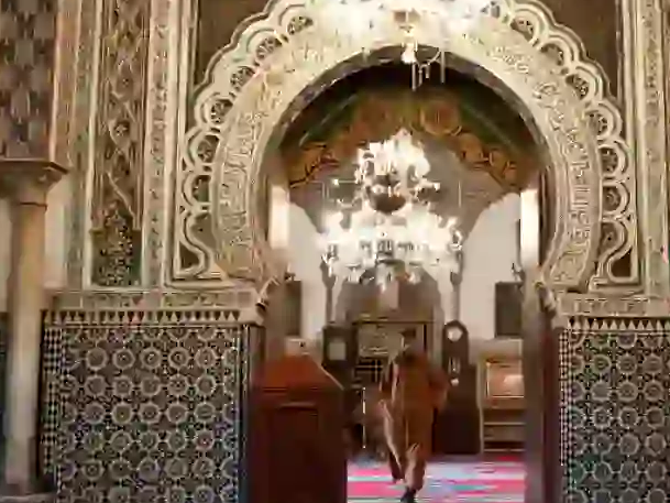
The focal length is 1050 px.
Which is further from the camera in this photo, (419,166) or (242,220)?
(419,166)

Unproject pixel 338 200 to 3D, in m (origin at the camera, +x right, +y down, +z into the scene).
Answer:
(0.04, -0.51, 10.66)

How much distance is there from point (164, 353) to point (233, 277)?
421mm

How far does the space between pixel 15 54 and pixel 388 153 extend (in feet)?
12.6

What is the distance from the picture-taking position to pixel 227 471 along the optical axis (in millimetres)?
4317

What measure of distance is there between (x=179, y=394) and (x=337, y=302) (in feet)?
25.6

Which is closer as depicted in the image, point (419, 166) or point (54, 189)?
point (54, 189)

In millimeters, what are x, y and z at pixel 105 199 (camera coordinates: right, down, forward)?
(-963, -217, 4543)

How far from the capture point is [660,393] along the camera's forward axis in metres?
4.19

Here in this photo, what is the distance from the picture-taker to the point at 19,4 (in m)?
4.40

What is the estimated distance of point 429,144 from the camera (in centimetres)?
961

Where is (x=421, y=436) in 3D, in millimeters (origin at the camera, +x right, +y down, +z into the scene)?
(570, 1211, 6823)

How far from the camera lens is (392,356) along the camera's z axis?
1147cm

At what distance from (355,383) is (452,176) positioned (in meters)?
2.53

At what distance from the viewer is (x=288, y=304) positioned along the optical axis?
1205 centimetres

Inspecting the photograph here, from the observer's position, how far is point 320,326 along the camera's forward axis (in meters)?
12.2

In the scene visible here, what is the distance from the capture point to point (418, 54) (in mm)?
4656

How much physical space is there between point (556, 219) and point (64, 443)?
7.37 ft

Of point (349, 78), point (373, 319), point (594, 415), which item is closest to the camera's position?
point (594, 415)

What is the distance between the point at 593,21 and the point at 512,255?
7799mm

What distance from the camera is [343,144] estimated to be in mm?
5211

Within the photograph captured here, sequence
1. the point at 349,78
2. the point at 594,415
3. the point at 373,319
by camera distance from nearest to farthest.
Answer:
the point at 594,415 < the point at 349,78 < the point at 373,319
